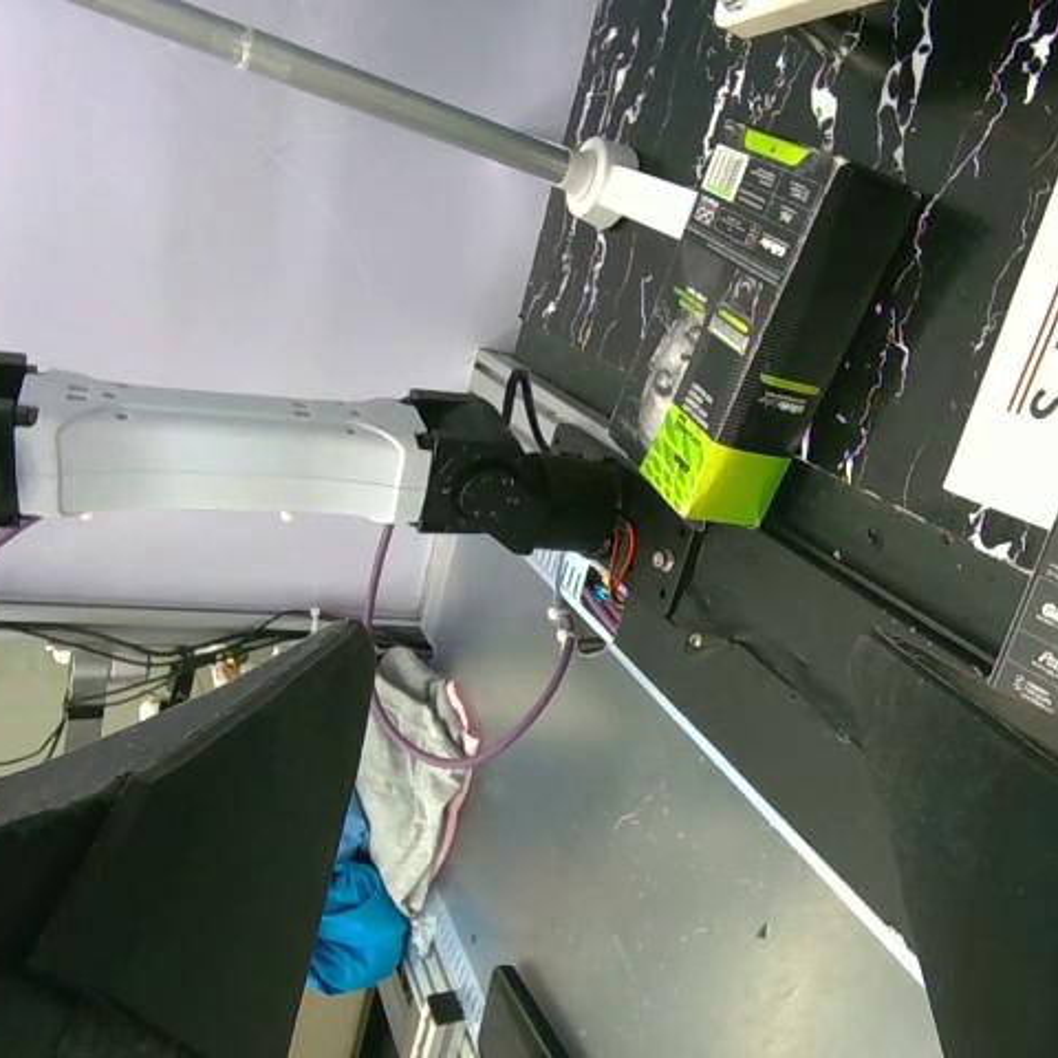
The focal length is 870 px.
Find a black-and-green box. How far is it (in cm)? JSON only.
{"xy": [792, 236], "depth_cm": 38.5}
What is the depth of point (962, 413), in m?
0.365
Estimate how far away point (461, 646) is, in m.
0.790
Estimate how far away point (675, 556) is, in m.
0.514
